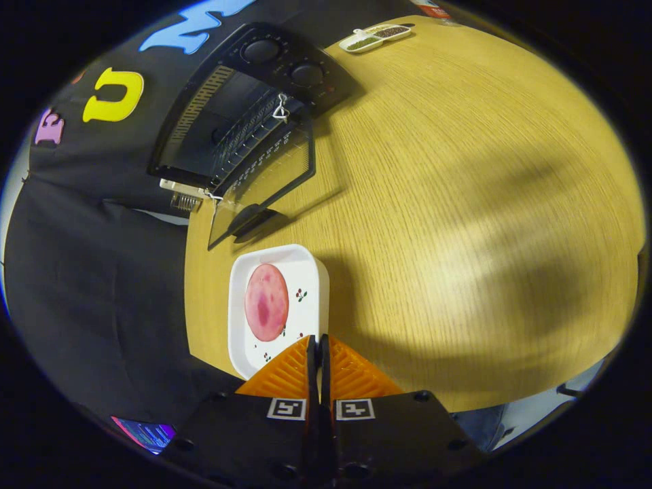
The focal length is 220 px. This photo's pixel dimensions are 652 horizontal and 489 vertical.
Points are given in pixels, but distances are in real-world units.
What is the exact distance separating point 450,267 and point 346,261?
86 millimetres

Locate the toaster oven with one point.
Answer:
(250, 115)

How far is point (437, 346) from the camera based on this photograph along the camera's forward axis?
0.119 m

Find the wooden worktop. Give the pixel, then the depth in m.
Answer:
(461, 204), 0.126 m

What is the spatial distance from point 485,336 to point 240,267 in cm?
23.5

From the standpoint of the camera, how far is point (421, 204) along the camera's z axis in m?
0.147

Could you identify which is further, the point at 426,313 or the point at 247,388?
the point at 426,313

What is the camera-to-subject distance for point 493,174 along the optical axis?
11.0 centimetres

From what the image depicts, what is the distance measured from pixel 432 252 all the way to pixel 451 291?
0.033 metres

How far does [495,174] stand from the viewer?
109 mm

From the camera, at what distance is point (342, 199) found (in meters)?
0.199

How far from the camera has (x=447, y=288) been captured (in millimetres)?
125

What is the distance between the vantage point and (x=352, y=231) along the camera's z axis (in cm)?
18.4

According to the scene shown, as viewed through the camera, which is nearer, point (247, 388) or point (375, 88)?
point (247, 388)

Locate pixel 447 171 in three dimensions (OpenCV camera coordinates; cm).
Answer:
(9.0, -6.2, 13.5)

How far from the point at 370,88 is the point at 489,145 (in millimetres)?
179

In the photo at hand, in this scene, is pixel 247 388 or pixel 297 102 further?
pixel 297 102

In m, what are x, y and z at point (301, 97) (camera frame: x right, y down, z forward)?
(-0.029, -0.207, 0.207)

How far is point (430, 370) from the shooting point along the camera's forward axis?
0.380ft

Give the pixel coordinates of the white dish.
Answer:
(308, 272)
